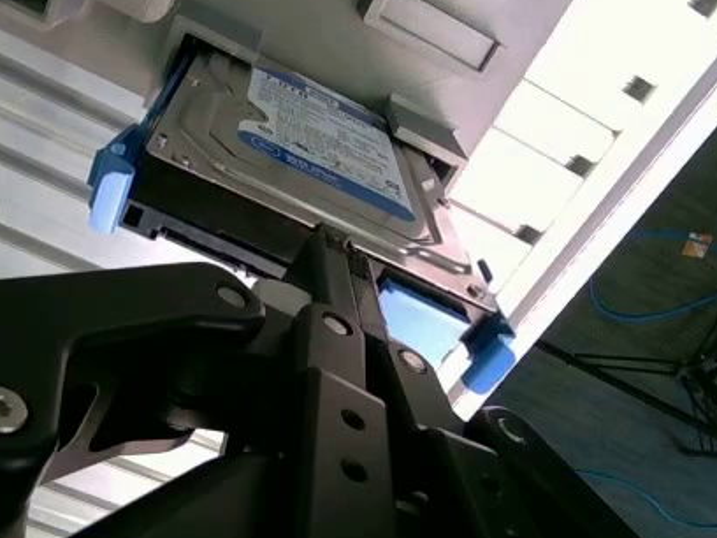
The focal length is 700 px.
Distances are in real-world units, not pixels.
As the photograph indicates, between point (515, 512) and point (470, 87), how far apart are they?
24.7cm

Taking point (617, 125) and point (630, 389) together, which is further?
point (630, 389)

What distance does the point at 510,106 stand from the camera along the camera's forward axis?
32.4 centimetres

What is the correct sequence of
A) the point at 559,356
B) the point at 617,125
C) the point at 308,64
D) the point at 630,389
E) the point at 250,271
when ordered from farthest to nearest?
the point at 559,356 > the point at 630,389 > the point at 617,125 > the point at 308,64 > the point at 250,271

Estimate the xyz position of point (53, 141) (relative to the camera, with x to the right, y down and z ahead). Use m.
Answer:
(-0.141, -0.059, 0.313)

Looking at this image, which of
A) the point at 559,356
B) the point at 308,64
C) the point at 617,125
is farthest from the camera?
the point at 559,356

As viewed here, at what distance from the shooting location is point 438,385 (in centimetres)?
12.5

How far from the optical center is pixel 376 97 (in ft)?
1.011

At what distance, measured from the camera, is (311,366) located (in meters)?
0.102

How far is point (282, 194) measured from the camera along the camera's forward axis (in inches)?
7.12

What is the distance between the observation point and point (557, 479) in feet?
0.368

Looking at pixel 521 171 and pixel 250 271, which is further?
pixel 521 171

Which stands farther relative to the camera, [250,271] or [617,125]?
[617,125]

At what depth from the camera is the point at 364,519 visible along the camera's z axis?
0.076 m

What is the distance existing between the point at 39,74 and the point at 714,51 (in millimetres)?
293

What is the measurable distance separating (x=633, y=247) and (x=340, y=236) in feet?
4.036

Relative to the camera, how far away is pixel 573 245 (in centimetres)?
36.4

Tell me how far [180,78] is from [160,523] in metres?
0.184

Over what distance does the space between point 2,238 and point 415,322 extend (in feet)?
0.806

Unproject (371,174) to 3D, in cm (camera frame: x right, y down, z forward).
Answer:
(0.4, -3.0, 22.9)

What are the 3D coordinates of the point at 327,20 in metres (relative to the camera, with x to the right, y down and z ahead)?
(-0.013, -0.101, 0.291)

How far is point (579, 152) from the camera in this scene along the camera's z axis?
0.339 metres

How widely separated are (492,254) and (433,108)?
8.6 centimetres
